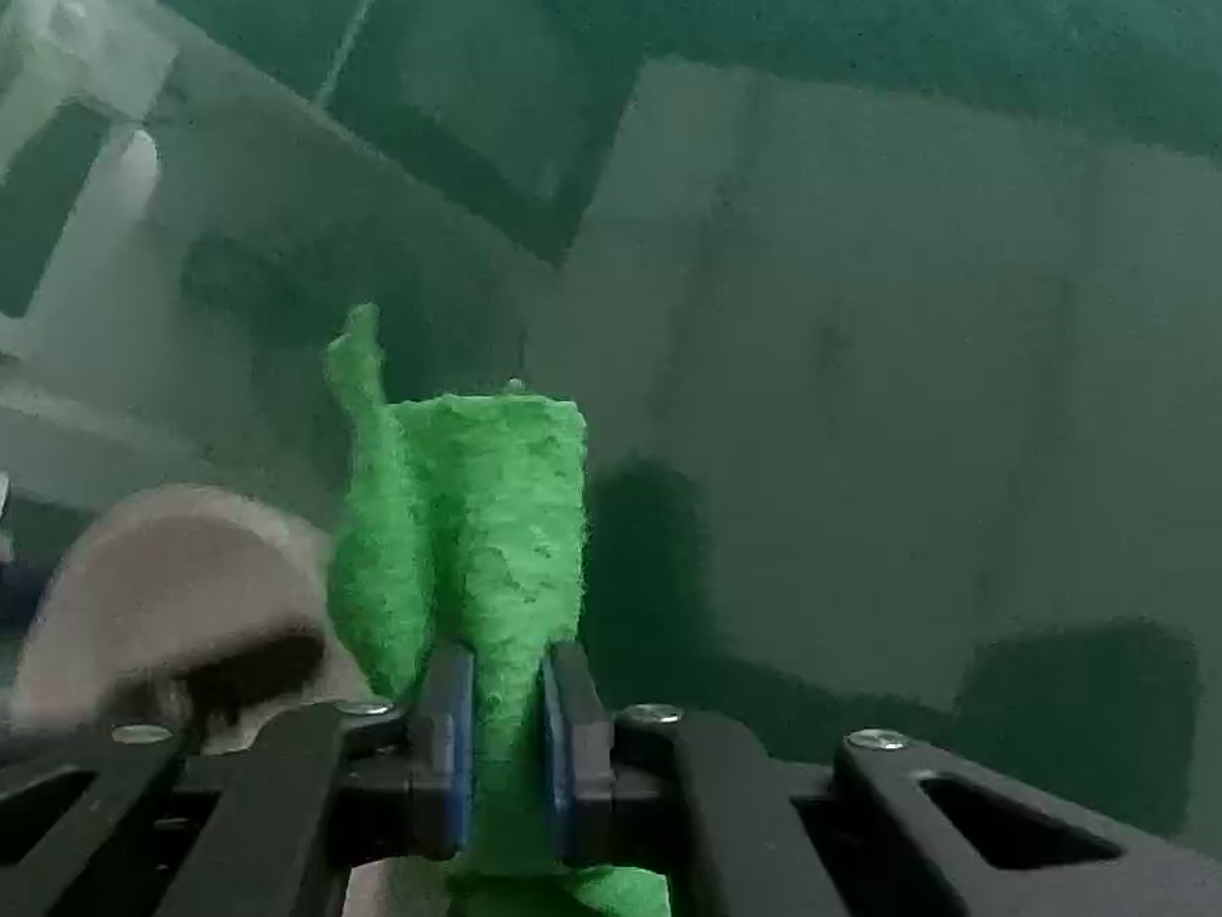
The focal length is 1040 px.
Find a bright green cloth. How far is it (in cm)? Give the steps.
Location: (484, 524)
Edges: (348, 652), (582, 611)
Size in the image = √((582 − 348)² + (652 − 611)²) = 238 px
Actual size ≈ 3.5 cm
Distance from the camera = focal length × actual size / size in the image = 1040 × 3.5 / 238 = 15.3 cm
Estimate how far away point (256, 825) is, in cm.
7.4
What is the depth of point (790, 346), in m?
0.195
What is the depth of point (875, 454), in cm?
18.1
